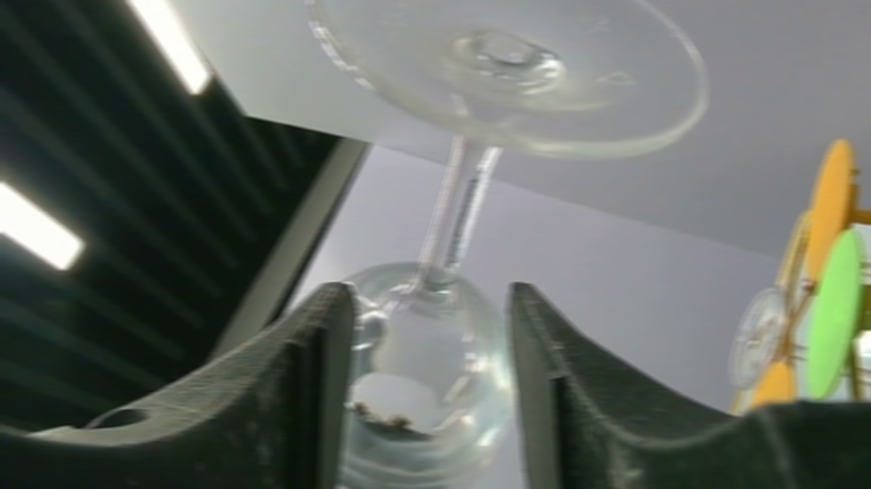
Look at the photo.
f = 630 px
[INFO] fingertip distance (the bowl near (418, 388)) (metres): 0.032
